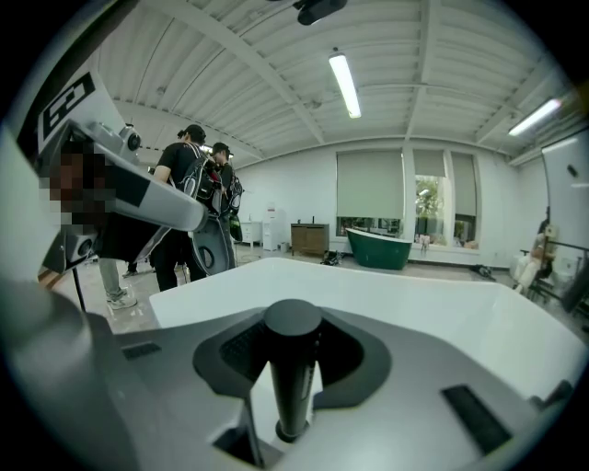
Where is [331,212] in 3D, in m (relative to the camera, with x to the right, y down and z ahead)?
(0.888, -0.592, 3.327)

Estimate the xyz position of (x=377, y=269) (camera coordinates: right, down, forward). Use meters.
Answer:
(1.512, 0.589, 2.317)

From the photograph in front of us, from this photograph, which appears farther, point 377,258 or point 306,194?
point 306,194

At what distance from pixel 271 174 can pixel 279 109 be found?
1.98m

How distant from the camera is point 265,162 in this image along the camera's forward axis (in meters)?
3.95

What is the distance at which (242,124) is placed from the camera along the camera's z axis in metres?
2.37

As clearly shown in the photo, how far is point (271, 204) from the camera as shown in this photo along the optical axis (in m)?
3.73

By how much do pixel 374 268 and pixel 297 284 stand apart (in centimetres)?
222.2

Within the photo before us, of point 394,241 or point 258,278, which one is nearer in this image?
point 258,278

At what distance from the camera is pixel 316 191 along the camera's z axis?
3.42 m

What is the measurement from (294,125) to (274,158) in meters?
1.40

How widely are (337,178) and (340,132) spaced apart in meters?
1.12

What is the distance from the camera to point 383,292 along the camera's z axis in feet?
1.77

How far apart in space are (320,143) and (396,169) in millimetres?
1840

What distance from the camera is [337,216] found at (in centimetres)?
335.1

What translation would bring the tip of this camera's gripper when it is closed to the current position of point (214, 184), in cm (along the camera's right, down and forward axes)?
(-61.1, -45.7, 83.9)

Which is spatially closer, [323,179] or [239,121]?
[239,121]

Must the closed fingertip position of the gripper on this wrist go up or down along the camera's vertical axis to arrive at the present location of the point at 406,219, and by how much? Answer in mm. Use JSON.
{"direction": "up", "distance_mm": 436}

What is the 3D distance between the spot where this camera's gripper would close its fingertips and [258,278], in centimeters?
65.0

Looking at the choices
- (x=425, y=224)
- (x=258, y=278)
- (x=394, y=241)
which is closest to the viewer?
(x=258, y=278)

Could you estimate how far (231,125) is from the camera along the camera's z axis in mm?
2335

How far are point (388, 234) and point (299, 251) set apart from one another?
2.17 meters

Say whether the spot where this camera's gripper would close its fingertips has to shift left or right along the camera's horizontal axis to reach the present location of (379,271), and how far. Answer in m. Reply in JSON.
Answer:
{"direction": "right", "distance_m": 1.484}

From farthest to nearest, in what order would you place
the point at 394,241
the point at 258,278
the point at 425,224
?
the point at 425,224
the point at 394,241
the point at 258,278

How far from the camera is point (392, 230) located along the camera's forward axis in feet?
9.35

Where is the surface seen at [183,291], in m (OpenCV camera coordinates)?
(-0.447, 0.216, 0.449)

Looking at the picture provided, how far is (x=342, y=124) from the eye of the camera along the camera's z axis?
2401 millimetres
